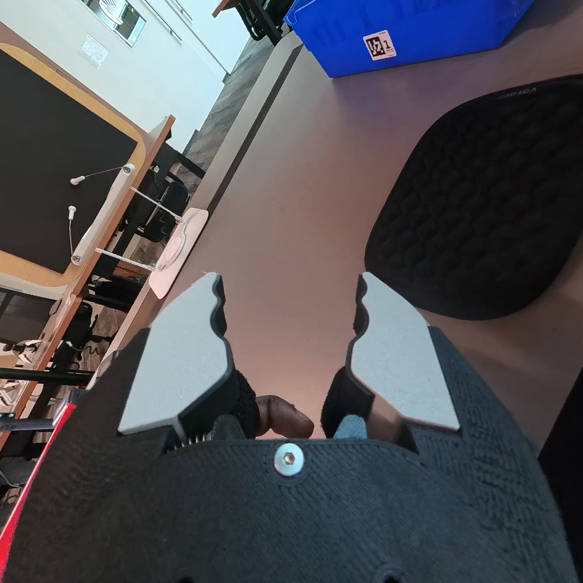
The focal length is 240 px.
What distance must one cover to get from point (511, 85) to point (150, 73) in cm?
509.3

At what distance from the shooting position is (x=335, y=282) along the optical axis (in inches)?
9.89

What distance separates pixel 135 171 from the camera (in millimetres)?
475

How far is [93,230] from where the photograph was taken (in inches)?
18.02

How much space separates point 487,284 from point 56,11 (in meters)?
5.26

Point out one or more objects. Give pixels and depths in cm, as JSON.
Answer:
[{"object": "table", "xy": [284, 189], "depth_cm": 38.4}]

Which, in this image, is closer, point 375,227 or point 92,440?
point 92,440

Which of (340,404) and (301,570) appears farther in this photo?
(340,404)

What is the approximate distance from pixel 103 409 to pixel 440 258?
0.20 m

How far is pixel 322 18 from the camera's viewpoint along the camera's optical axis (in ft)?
1.00

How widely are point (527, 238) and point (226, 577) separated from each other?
0.653ft

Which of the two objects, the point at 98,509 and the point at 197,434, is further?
the point at 197,434

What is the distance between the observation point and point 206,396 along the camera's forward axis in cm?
6.6

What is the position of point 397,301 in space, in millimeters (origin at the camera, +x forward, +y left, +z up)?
(101, -44, -4)

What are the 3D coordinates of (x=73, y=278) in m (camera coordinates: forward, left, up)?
(0.471, 0.421, 0.025)

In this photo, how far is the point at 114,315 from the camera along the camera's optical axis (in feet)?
10.60

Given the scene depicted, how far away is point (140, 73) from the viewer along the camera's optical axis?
11.639 ft

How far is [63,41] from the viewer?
3043mm
